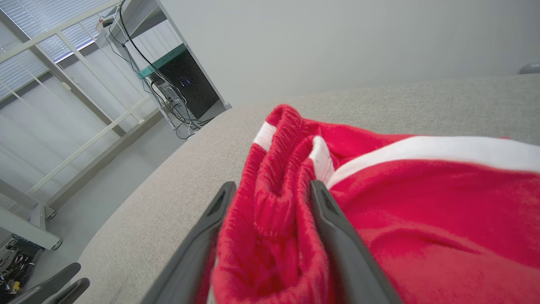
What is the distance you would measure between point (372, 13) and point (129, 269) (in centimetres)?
65.2

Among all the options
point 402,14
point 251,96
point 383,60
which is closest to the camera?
point 402,14

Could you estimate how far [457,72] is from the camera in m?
0.444

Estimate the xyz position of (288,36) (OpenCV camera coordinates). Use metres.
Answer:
(0.052, -0.327, 0.615)

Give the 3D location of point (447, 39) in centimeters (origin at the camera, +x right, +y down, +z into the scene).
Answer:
(35.9, -22.7, 42.5)

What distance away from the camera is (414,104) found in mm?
234

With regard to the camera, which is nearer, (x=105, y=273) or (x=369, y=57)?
(x=105, y=273)

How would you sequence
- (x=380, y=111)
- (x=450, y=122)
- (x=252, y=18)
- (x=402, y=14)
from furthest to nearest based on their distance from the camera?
(x=252, y=18), (x=402, y=14), (x=380, y=111), (x=450, y=122)

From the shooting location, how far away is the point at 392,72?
523 millimetres

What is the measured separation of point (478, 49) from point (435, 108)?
346 mm

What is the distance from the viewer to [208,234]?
7.5 cm

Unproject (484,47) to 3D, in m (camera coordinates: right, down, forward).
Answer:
(0.414, -0.203, 0.397)

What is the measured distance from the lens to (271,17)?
60.6 cm

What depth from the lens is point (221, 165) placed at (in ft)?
1.106

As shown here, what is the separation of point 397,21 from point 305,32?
0.222m

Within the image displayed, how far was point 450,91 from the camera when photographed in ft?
0.735

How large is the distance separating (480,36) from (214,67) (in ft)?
2.592

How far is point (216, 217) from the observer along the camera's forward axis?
0.083 meters

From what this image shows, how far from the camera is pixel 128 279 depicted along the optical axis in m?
0.248

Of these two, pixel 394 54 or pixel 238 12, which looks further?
pixel 238 12

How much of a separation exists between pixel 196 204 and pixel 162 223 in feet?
0.215

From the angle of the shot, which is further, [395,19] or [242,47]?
[242,47]

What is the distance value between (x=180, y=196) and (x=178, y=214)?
0.145 ft
